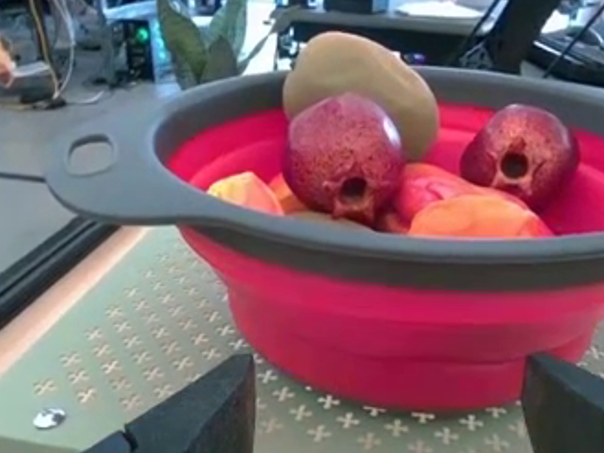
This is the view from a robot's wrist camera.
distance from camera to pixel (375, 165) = 0.21 m
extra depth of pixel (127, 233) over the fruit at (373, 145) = 0.45 m
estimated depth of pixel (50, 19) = 5.16 m
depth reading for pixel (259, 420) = 0.19 m
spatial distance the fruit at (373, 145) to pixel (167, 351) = 0.11 m
